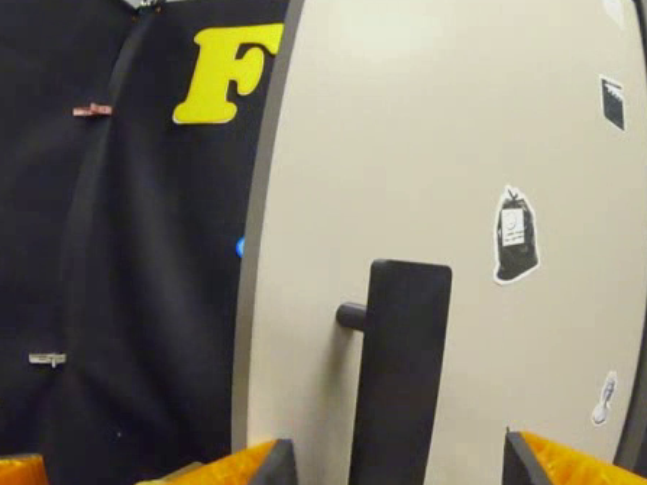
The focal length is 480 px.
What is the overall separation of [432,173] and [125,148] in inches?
43.30

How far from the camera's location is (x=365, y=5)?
0.588 feet

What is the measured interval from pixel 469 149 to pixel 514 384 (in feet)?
0.49

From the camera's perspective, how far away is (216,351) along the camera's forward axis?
0.94 m

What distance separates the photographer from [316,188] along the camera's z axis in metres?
0.17

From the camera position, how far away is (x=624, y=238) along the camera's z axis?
316 mm

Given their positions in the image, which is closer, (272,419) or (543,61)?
(272,419)

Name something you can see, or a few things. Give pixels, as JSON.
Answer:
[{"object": "half-open grey cabinet door", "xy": [458, 281]}]

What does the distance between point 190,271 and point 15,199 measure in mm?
471

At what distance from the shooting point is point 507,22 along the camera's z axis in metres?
0.23

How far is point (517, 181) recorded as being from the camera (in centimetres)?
23.3

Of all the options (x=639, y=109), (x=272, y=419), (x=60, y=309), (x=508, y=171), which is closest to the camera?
(x=272, y=419)

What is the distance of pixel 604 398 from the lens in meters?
0.31

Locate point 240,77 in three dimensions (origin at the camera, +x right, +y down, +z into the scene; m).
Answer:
(-0.211, -0.449, 1.049)

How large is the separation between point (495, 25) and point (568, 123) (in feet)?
0.30

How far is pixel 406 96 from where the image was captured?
0.628 feet

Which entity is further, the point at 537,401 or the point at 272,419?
the point at 537,401

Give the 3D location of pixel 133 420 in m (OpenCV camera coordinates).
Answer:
(-0.472, 0.481, 0.982)
